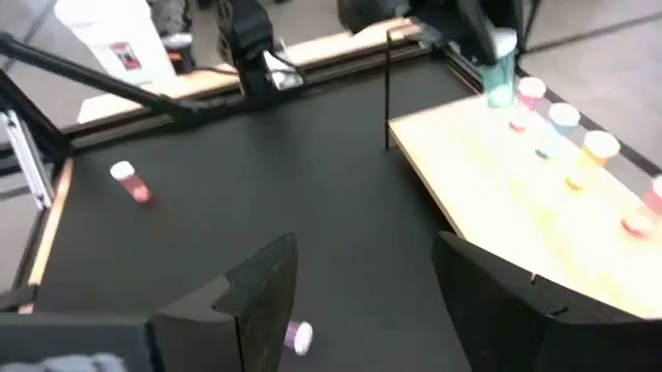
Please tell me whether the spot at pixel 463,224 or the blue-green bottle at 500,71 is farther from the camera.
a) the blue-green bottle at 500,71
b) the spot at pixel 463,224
b) the spot at pixel 463,224
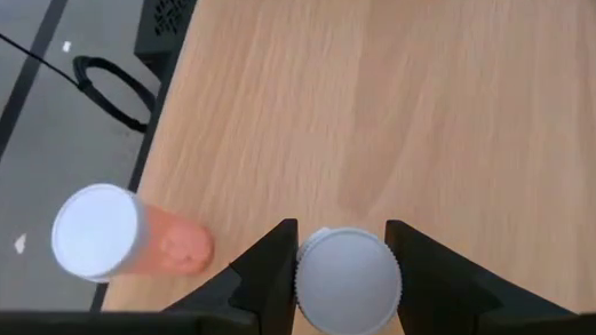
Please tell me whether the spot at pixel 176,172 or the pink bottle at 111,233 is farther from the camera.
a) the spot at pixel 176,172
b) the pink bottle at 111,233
a) the spot at pixel 176,172
